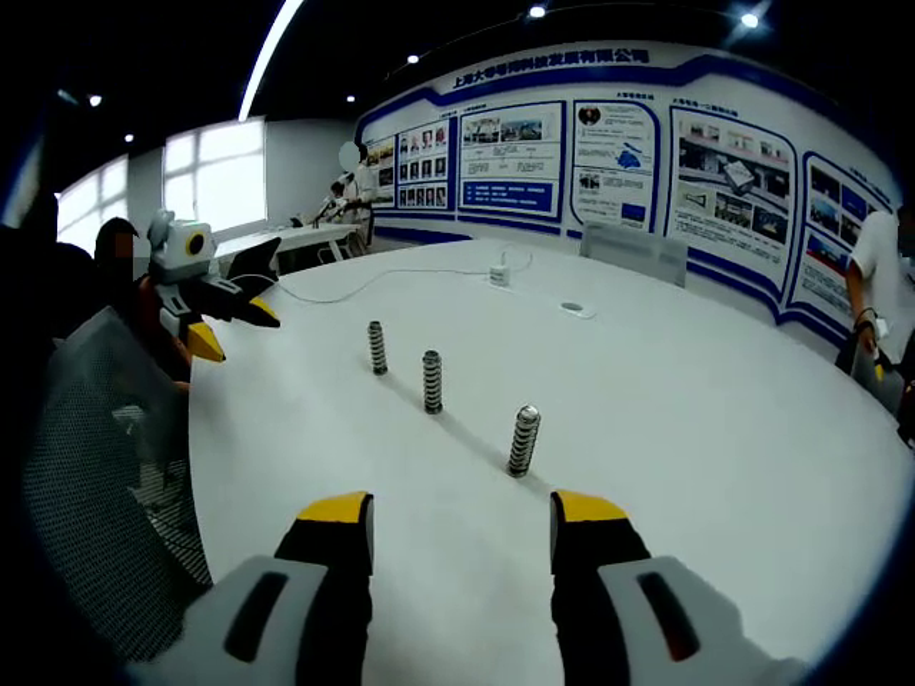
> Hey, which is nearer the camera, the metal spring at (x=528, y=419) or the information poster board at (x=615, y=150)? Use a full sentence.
Of the metal spring at (x=528, y=419) and the information poster board at (x=615, y=150), the shallower in depth is the metal spring.
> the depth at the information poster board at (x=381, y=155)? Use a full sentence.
The camera is separated from the information poster board at (x=381, y=155) by 3420 millimetres.
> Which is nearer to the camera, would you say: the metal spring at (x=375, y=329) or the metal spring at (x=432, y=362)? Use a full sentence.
When the metal spring at (x=375, y=329) and the metal spring at (x=432, y=362) are compared by distance to the camera, the closer is the metal spring at (x=432, y=362).
